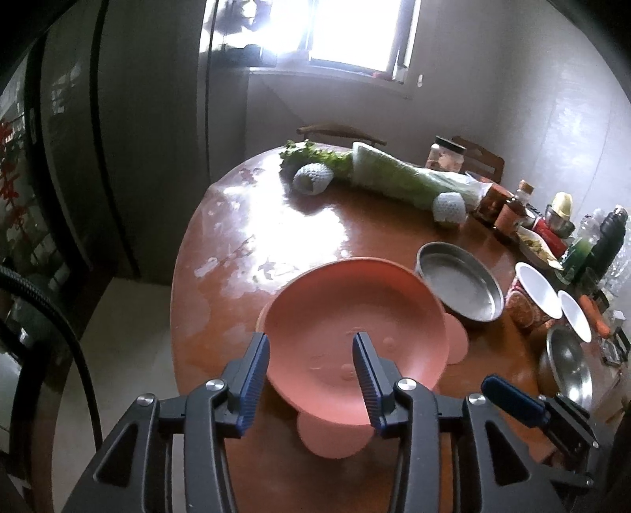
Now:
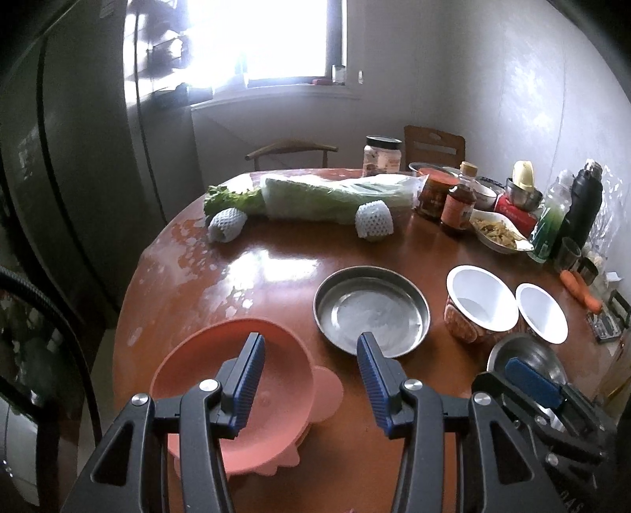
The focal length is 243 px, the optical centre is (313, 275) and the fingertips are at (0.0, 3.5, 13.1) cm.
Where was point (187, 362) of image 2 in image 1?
[305, 296]
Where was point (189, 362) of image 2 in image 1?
[307, 296]
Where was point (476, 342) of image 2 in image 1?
[530, 327]
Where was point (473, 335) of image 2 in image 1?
[530, 320]
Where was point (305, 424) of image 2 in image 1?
[446, 365]
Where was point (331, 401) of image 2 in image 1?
[460, 347]
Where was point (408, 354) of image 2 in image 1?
[486, 325]
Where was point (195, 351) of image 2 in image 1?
[316, 286]
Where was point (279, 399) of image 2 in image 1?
[405, 345]
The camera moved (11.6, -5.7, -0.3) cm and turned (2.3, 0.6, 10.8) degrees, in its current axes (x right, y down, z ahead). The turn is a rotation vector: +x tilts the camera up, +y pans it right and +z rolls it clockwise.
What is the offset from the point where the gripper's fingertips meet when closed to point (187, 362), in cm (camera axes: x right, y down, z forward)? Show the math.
Same point in image 1: (305, 296)
Lens distortion: too large to triangulate
Estimated depth ≈ 20.2 cm
Right of the camera ≈ -12.2 cm
Down from the camera ≈ 8.4 cm
From the fingertips = (right, down, depth) − fingertips = (-12.2, 8.4, 20.2) − (0.0, 3.5, 13.1) = (-12.2, 4.9, 7.1) cm
Between the fingers? no
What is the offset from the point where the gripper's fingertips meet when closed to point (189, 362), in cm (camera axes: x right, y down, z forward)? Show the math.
Same point in image 1: (307, 296)
Lens distortion: too large to triangulate
Estimated depth ≈ 20.4 cm
Right of the camera ≈ -12.1 cm
Down from the camera ≈ 8.4 cm
From the fingertips = (right, down, depth) − fingertips = (-12.1, 8.4, 20.4) − (0.0, 3.5, 13.1) = (-12.1, 4.9, 7.3) cm
Between the fingers? no
